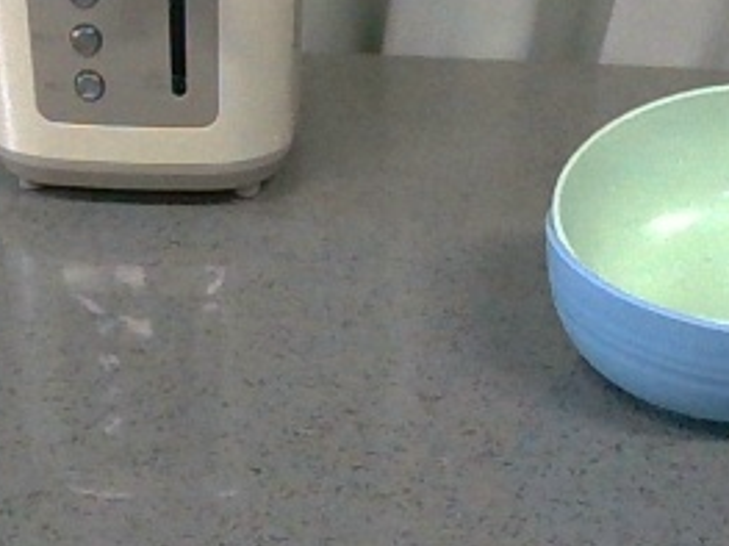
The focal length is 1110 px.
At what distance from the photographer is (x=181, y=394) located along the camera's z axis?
397mm

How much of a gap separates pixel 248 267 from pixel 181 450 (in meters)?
0.140

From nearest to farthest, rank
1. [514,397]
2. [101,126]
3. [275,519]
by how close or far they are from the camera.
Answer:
[275,519] → [514,397] → [101,126]

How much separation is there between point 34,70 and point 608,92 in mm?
401

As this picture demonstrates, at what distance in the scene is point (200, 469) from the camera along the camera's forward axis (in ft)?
1.172

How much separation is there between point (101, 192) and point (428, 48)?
0.321 meters

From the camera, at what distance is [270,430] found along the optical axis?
38.0cm

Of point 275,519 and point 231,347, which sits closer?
point 275,519

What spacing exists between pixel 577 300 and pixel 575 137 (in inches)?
11.80

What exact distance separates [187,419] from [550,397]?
5.23 inches

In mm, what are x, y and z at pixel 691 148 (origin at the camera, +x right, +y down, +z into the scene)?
(128, -48, 448)

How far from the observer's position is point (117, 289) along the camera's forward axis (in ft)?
1.531

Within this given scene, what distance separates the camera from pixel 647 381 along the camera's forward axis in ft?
1.248

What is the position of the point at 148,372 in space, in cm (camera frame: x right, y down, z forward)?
(-8.1, 3.8, 40.9)

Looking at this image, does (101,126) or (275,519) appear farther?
(101,126)

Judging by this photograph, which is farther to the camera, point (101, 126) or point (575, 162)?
point (101, 126)

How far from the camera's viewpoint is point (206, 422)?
383mm

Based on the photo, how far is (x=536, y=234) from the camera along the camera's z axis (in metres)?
0.540

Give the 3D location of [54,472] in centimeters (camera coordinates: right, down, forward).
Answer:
(-10.1, 6.5, 35.1)

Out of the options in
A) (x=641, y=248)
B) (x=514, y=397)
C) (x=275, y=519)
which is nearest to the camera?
(x=275, y=519)

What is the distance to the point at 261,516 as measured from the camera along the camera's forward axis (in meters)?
0.337

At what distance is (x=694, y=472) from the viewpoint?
37.2cm

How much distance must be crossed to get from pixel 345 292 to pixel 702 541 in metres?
0.192
